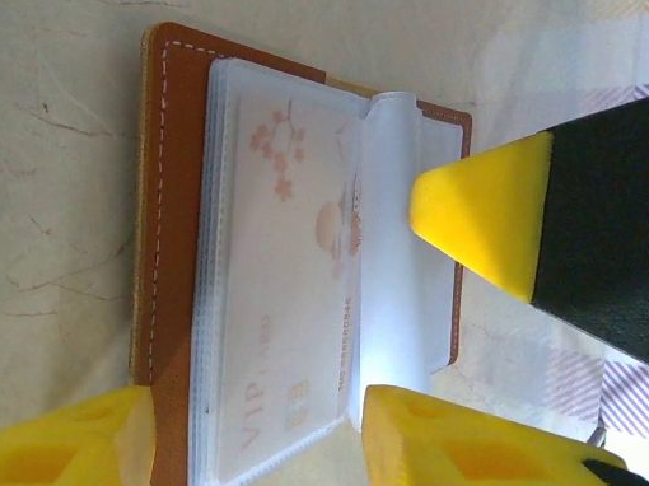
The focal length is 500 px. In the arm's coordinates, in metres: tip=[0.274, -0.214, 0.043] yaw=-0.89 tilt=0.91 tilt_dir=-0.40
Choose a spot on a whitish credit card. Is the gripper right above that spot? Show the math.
Whitish credit card: pixel (288, 288)
Going straight down, the gripper lands at: (199, 390)
Gap right in the picture ≈ 0.027 m
Gap up in the picture ≈ 0.018 m
Picture right, in the arm's axes = (cos(yaw), sin(yaw)) = (cos(-0.89), sin(-0.89)) = (0.629, -0.777)
Picture up, in the arm's axes = (-sin(yaw), cos(yaw)) = (0.777, 0.629)
Move = gap right × picture right + gap up × picture up = 0.027 × (0.629, -0.777) + 0.018 × (0.777, 0.629) = (0.031, -0.010) m
Goal = tip + move = (0.274, -0.214) + (0.031, -0.010) = (0.305, -0.224) m
Distance to move = √(0.031² + (-0.010)²) = 0.033 m
Lined up (within 0.02 m)? 0.033 ≥ 0.02, so no
